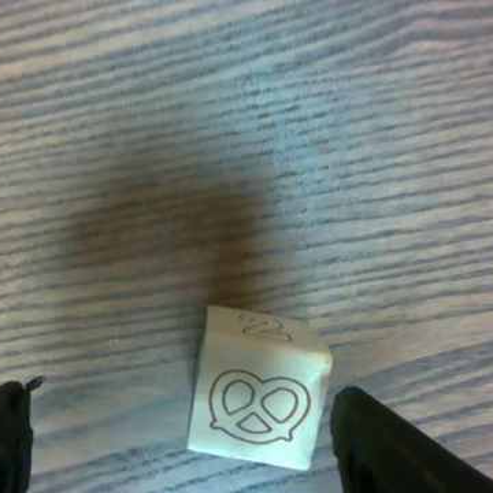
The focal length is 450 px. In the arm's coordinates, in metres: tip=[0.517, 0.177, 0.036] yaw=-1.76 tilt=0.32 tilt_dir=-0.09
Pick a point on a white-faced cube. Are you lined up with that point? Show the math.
White-faced cube: at (266, 355)
Where the gripper would land: (193, 390)
Gap right in the image ≈ 0.017 m
Gap up in the image ≈ 0.009 m
Image right, in the arm's axes = (cos(yaw), sin(yaw)) = (cos(-1.76), sin(-1.76)) = (-0.188, -0.982)
Image up, in the arm's axes = (-sin(yaw), cos(yaw)) = (0.982, -0.188)
Move = gap right * image right + gap up * image up = 0.017 * (-0.188, -0.982) + 0.009 * (0.982, -0.188) = (0.006, -0.018) m
Goal = tip + move = (0.517, 0.177) + (0.006, -0.018) = (0.523, 0.159) m
Length of the move = sqrt(0.006^2 + (-0.018)^2) = 0.019 m
Lined up (within 0.02 m)? 0.019 < 0.02, so yes
